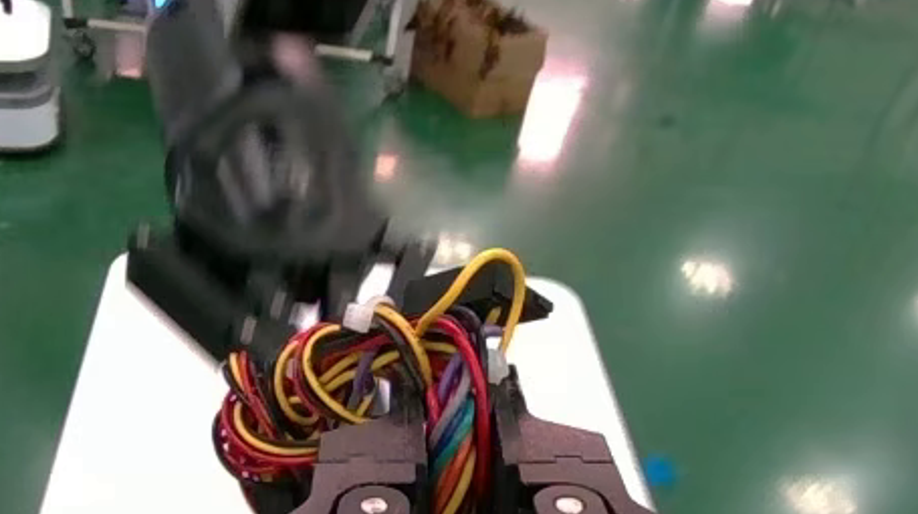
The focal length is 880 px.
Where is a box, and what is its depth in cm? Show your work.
Pixel: (481, 45)
Edges: (416, 13), (531, 89)
Size in the image = √((531 - 416)² + (89 - 13)²) = 138 px
True size ≈ 48.7 cm
Distance = focal length · true size / size in the image = 880 · 48.7 / 138 = 310.6 cm
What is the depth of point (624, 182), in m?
2.958
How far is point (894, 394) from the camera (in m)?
2.347
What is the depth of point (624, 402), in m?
2.184
